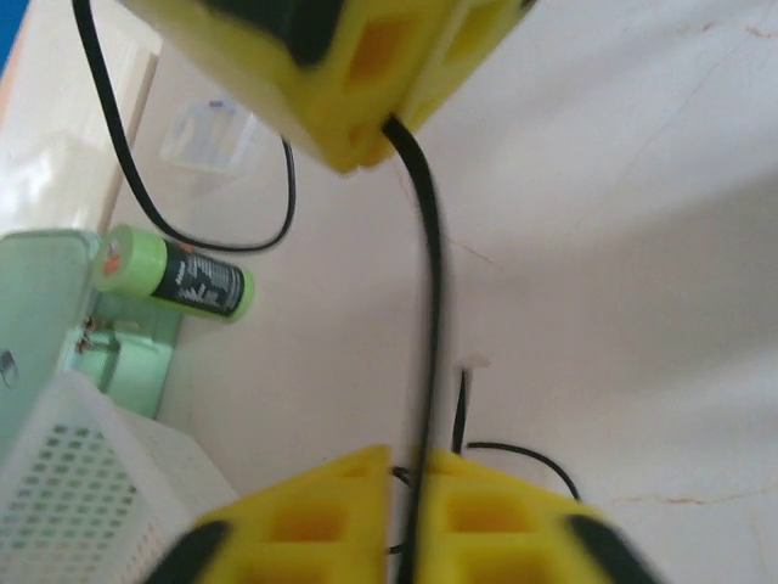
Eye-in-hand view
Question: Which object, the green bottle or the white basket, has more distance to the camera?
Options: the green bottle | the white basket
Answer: the white basket

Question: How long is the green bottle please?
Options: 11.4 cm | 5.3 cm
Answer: 11.4 cm

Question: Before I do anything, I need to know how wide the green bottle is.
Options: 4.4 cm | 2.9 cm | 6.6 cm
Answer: 4.4 cm

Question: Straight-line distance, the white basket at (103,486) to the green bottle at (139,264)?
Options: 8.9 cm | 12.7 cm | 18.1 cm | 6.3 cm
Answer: 18.1 cm

